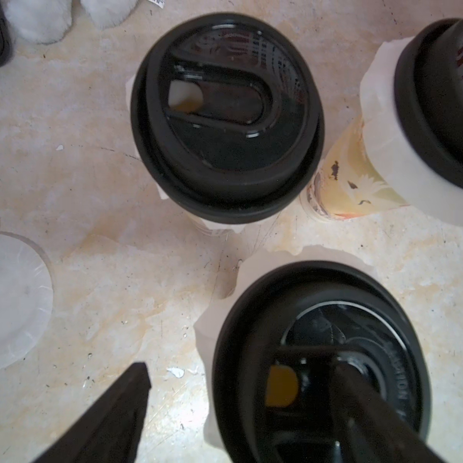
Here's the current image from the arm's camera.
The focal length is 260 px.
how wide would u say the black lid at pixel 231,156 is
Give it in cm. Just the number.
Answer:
8
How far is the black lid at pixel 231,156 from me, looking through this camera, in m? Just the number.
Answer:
0.10
